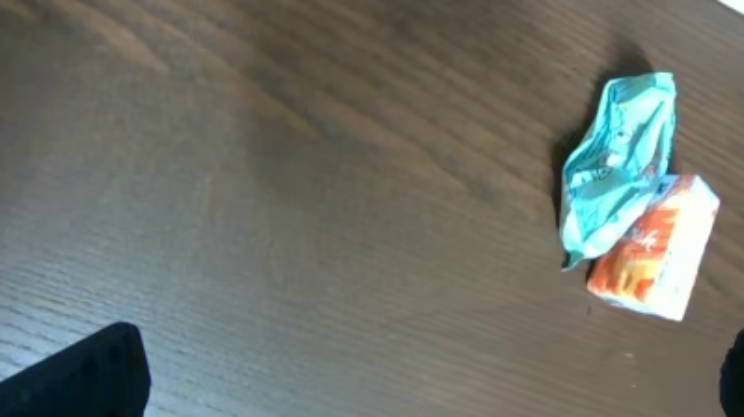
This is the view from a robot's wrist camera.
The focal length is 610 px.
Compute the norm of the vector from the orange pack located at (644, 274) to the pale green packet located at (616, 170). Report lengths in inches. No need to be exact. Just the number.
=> 2
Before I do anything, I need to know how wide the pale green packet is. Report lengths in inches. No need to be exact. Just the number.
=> 2
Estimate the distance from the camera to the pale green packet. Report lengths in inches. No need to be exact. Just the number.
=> 13
